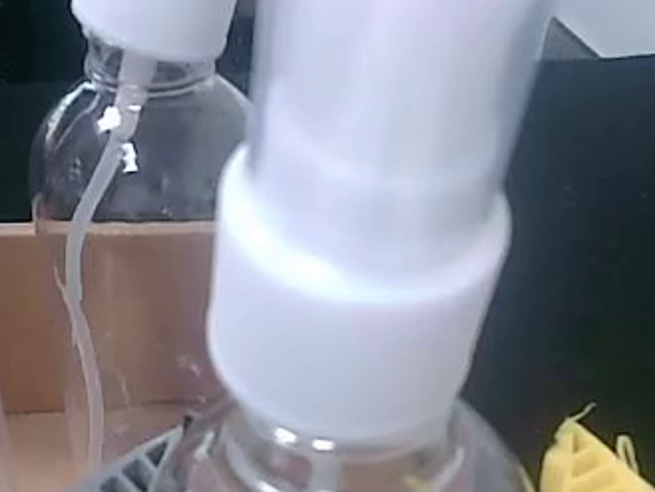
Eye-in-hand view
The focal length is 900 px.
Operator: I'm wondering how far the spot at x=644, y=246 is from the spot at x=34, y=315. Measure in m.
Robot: ~0.212 meters.
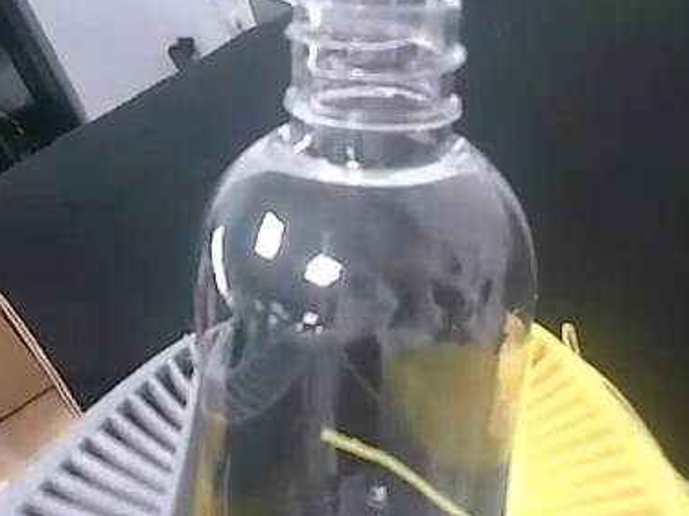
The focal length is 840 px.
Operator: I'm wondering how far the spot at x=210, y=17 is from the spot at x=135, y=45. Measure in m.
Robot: ~0.157 meters.
